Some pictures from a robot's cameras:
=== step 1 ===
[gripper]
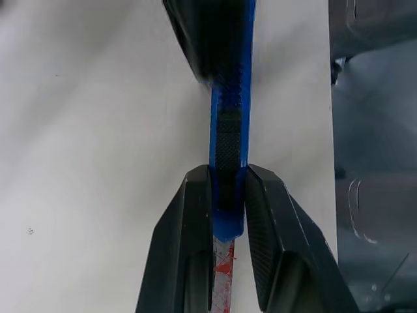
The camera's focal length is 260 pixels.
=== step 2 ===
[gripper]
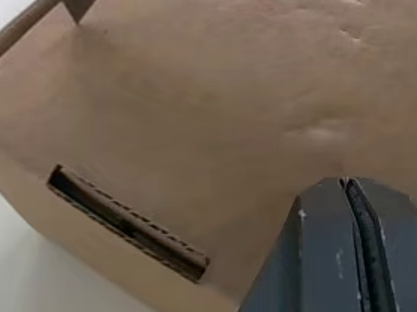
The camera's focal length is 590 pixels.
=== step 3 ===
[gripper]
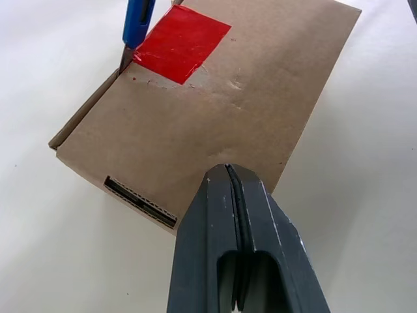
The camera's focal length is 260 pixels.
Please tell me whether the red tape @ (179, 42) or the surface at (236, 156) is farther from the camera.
the red tape @ (179, 42)
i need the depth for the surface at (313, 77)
11.7 cm
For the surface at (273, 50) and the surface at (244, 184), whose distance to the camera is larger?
the surface at (273, 50)
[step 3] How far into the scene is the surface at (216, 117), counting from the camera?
11.1 cm
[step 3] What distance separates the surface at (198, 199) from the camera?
7.3 cm
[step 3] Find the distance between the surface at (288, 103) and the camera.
11.3 cm
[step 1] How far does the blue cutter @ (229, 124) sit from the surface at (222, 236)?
4.3 cm
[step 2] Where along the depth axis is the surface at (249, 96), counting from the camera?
11.4 cm
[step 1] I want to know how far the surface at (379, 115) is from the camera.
82.8 cm
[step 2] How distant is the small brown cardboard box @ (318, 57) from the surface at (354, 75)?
0.8 cm
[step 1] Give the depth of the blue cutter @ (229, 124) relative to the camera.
9.4 cm
